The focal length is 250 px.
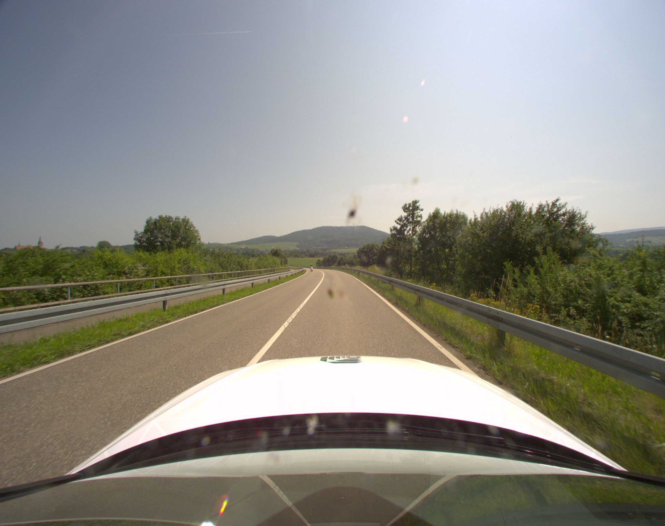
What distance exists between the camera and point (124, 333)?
5.41 m

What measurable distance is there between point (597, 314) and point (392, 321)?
13.9 feet

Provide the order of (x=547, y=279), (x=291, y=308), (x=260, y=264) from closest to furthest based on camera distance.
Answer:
(x=547, y=279) → (x=291, y=308) → (x=260, y=264)

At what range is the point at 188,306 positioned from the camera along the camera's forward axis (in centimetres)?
814

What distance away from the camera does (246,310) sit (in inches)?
322

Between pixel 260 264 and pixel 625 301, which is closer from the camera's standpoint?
pixel 625 301

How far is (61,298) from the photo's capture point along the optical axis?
8.87 meters

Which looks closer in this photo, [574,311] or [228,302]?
[574,311]

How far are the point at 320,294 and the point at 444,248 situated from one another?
1017 centimetres

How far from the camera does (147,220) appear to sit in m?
18.9

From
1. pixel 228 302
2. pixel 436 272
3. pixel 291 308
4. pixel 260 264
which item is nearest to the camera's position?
pixel 291 308

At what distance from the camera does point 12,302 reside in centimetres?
778

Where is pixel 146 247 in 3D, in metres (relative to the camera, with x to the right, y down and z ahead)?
(-14.39, -1.02, 18.80)

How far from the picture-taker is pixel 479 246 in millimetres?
10839

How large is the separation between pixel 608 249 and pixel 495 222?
322 centimetres

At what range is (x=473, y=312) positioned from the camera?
15.4 ft

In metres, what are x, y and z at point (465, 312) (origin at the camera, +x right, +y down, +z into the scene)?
(2.58, 1.00, 5.00)

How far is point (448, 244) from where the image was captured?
17108 mm

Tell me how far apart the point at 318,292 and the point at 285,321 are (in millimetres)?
6366

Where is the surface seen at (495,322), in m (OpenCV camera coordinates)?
(2.56, 0.97, 4.01)

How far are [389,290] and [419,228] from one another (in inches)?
429

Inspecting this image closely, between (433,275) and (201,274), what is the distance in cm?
1658

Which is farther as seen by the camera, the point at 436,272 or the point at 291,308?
the point at 436,272
